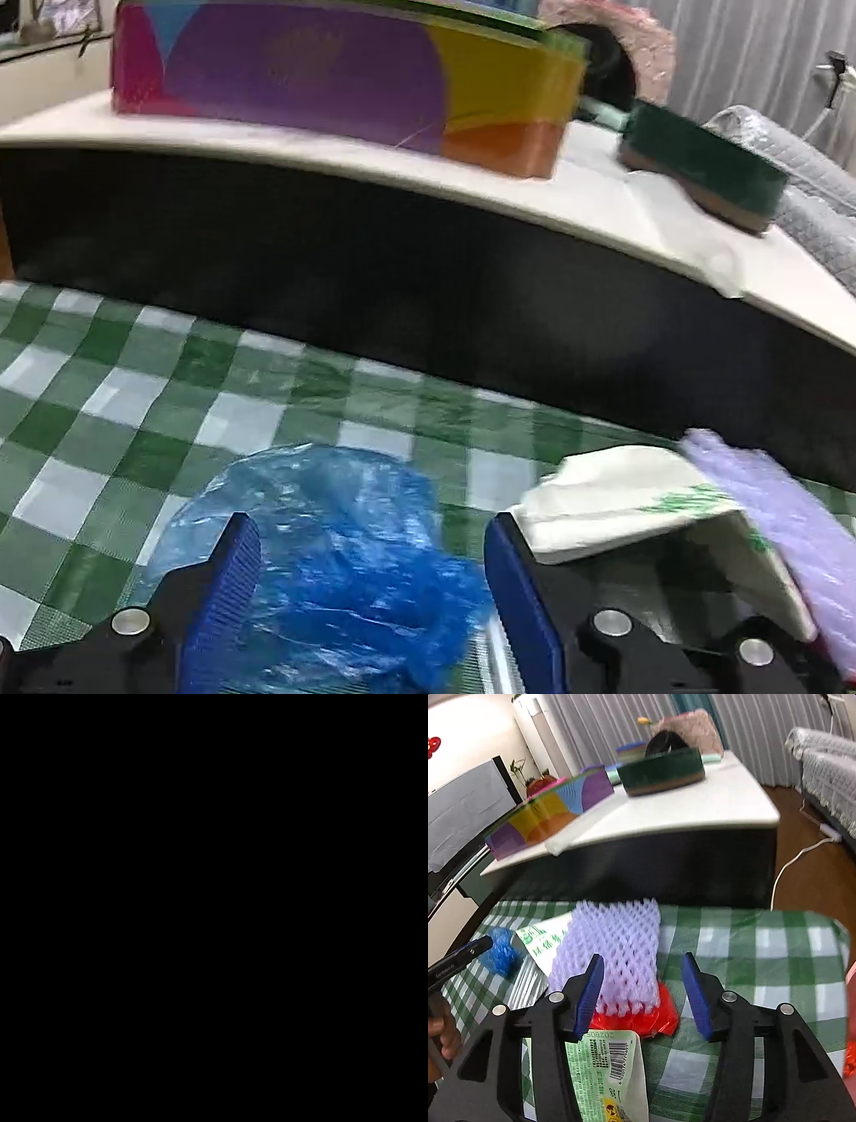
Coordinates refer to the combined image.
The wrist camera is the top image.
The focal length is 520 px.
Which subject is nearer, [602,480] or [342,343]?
[602,480]

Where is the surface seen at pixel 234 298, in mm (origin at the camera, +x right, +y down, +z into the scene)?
(-93, -24, 237)

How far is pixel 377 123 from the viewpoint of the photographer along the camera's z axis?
0.722 feet

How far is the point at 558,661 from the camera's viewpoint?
0.07m

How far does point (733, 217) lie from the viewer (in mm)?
315

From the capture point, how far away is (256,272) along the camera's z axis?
228 millimetres

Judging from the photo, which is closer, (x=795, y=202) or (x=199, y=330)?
(x=199, y=330)

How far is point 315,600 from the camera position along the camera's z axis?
0.12 meters

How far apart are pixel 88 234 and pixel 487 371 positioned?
0.707ft

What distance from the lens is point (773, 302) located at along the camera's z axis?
207 millimetres

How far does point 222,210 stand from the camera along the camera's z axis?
0.21m

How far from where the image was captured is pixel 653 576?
19.0 cm

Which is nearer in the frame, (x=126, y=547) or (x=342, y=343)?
(x=126, y=547)

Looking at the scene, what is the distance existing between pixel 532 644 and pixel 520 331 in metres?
0.17

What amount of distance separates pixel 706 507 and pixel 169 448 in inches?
7.80

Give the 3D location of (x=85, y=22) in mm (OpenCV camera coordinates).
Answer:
(-988, -1038, 1070)

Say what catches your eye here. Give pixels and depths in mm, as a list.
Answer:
- white-topped desk (649,217): 241 mm
- white wrapper (624,507): 151 mm

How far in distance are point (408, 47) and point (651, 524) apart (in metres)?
0.21
